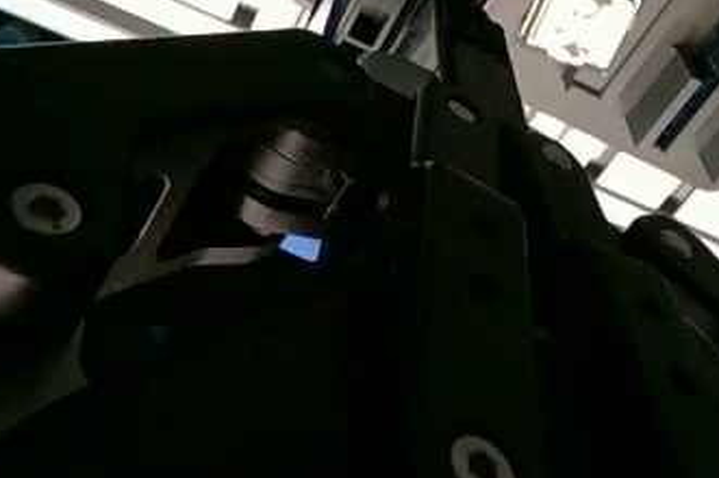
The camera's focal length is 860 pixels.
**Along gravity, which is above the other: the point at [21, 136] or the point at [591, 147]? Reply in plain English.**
Of the point at [21, 136] and the point at [591, 147], the point at [21, 136] is higher.

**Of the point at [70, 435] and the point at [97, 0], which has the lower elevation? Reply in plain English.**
Of the point at [70, 435] and the point at [97, 0], the point at [97, 0] is lower.

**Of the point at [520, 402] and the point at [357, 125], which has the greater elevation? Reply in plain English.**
Of the point at [520, 402] and the point at [357, 125], the point at [520, 402] is higher.

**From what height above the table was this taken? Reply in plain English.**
The lens's height over the table is 30.6 cm.

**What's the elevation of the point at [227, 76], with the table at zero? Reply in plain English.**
Measured up from the table, the point at [227, 76] is at 21.5 cm.

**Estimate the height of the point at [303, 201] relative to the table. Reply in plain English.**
The point at [303, 201] is 21.2 cm above the table.

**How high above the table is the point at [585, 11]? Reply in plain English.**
The point at [585, 11] is 1.8 cm above the table.

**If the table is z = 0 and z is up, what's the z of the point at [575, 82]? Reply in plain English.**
Measured up from the table, the point at [575, 82] is at 1.7 cm.

